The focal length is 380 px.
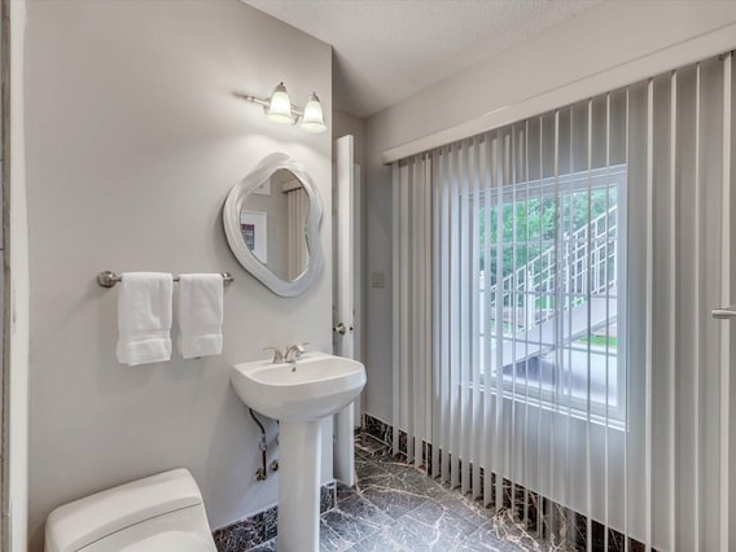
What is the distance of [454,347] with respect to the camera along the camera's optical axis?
2262 mm

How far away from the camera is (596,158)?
65.9 inches

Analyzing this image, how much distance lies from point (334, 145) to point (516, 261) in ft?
4.15

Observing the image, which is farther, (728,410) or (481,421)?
(481,421)

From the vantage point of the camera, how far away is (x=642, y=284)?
1.56 m

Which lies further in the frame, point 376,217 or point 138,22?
point 376,217

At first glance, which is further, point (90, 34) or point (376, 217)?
point (376, 217)

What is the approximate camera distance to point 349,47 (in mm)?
2087

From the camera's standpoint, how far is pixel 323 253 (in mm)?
2031

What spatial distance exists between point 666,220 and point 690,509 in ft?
3.63

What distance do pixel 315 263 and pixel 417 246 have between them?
79 cm

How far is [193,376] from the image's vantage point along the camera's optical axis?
1616 millimetres

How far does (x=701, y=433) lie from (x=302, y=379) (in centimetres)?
159

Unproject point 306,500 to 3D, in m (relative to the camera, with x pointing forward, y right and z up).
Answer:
(1.60, -0.26, -0.94)

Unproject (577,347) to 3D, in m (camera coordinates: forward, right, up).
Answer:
(1.74, 0.95, -0.33)

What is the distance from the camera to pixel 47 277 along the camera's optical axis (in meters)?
1.30

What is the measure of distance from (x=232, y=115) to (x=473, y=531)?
2256 millimetres

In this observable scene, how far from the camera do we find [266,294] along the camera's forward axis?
1.83 m

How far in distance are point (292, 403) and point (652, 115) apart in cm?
180

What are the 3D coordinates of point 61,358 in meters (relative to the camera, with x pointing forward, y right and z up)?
(1.33, -1.06, -0.28)

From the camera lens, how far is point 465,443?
221 cm

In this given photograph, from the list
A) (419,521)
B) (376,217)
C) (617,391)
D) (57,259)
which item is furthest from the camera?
(376,217)

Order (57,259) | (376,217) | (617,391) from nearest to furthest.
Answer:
(57,259)
(617,391)
(376,217)
